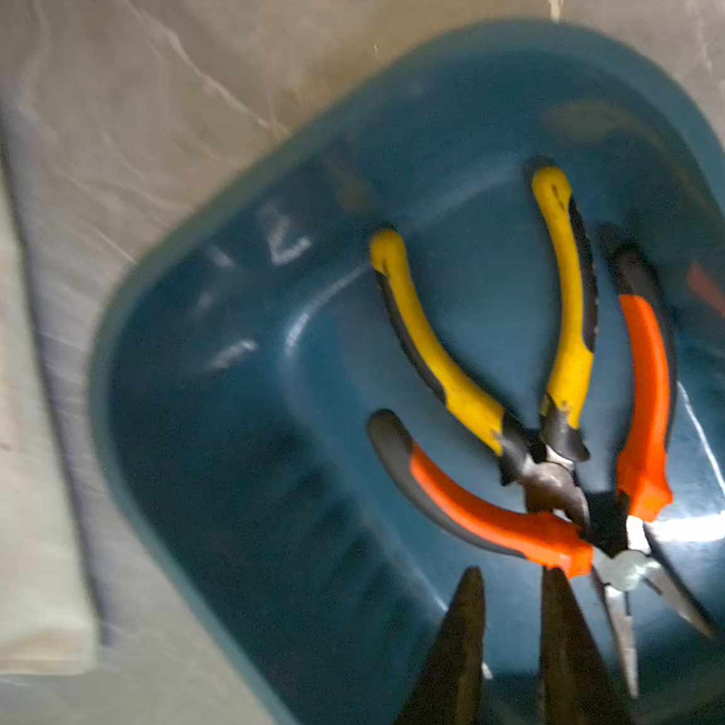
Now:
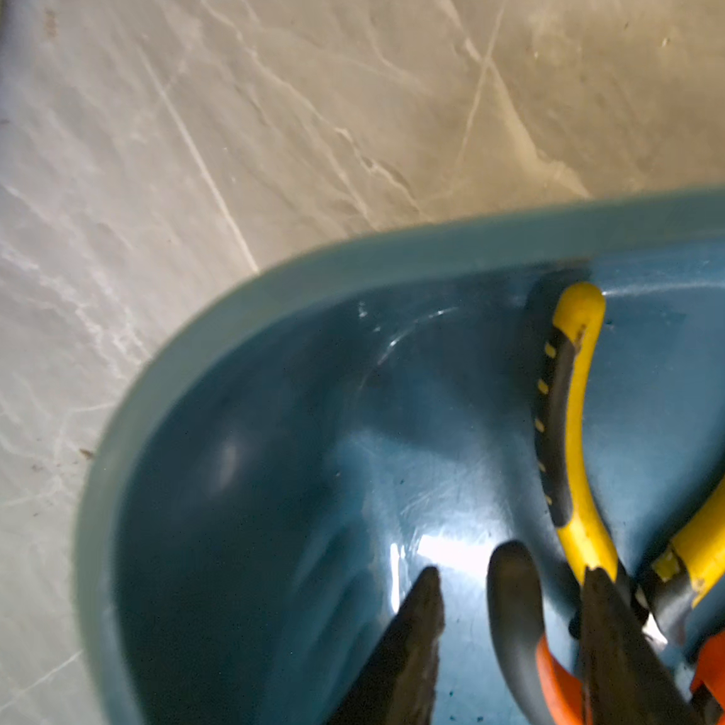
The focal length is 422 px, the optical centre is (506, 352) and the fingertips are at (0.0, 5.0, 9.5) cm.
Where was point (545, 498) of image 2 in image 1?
[428, 387]
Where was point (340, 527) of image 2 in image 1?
[311, 470]
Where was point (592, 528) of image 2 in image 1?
[466, 395]
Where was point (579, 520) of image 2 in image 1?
[452, 393]
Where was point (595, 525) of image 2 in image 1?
[471, 393]
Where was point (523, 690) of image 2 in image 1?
[423, 503]
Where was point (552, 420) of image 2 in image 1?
[407, 333]
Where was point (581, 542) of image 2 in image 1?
[463, 409]
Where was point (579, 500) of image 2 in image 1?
[449, 378]
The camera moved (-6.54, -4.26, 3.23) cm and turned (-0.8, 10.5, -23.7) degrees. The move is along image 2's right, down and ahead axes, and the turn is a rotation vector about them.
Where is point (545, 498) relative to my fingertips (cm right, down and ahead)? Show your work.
Same point in image 1: (428, 387)
Lens distortion: small
Without the rotation = (428, 387) rotated by (0.8, -10.5, 23.7) degrees = (340, 330)
Parallax in x = 340 - 545 = -205 px
Pixels from centre = 340 - 506 = -166 px
Depth = (focal length * move right - pixels from centre * move ahead) / parallax = (422 * (-6.54) - (-166) * 3.23) / (-205) = (-2759.88 - (-536.18)) / (-205) = -2223.7 / (-205) = 10.8 cm
Right of the camera ~ 1.0 cm
Down from the camera ~ 3.5 cm
Offset = (right, down, depth) - fingertips = (1.0, 3.5, 10.8) - (0.0, 5.0, 9.5) = (1.0, -1.5, 1.3) cm
Between the fingers? no
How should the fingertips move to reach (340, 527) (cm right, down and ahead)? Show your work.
Same point in image 1: (311, 470)
Lens distortion: small
Without the rotation = (311, 470) rotated by (0.8, -10.5, 23.7) degrees = (175, 362)
Parallax in x = 175 - 340 = -165 px
Pixels from centre = 175 - 506 = -331 px
Depth = (focal length * move right - pixels from centre * move ahead) / parallax = (422 * (-6.54) - (-331) * 3.23) / (-165) = (-2759.88 - (-1069.13)) / (-165) = -1690.75 / (-165) = 10.2 cm
Right of the camera ~ -4.0 cm
Down from the camera ~ 4.0 cm
Offset = (right, down, depth) - fingertips = (-4.0, 4.0, 10.2) - (0.0, 5.0, 9.5) = (-4.0, -1.0, 0.7) cm
Between the fingers? maybe
